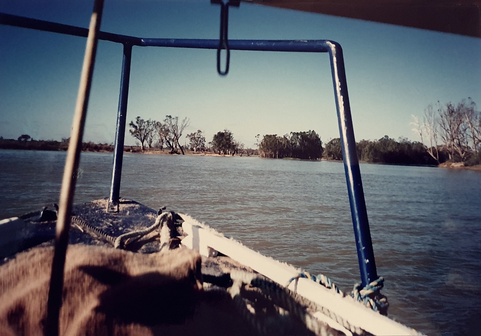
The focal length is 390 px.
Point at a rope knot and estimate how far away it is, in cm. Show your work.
Position in the image: (317, 280)
Opposite edges: (291, 277), (343, 293)
Apparent size = √((343 - 291)² + (293 - 277)²) = 54 px
True size ≈ 17.6 cm
Distance from the camera = focal length · true size / apparent size = 390 · 17.6 / 54 = 127.1 cm
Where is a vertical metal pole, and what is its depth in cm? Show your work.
Position in the image: (352, 168)
Opposite edges: (333, 43), (369, 282)
Apparent size = √((369 - 333)² + (282 - 43)²) = 242 px
True size ≈ 85.8 cm
Distance from the camera = focal length · true size / apparent size = 390 · 85.8 / 242 = 138.3 cm
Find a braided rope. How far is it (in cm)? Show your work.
Position in the image: (283, 303)
Opposite edges: (233, 284), (361, 333)
Apparent size = √((361 - 233)² + (333 - 284)²) = 137 px
True size ≈ 43.0 cm
Distance from the camera = focal length · true size / apparent size = 390 · 43.0 / 137 = 122.4 cm
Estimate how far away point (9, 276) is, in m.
1.039
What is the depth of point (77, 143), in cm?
78.7
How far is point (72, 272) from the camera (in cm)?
100.2
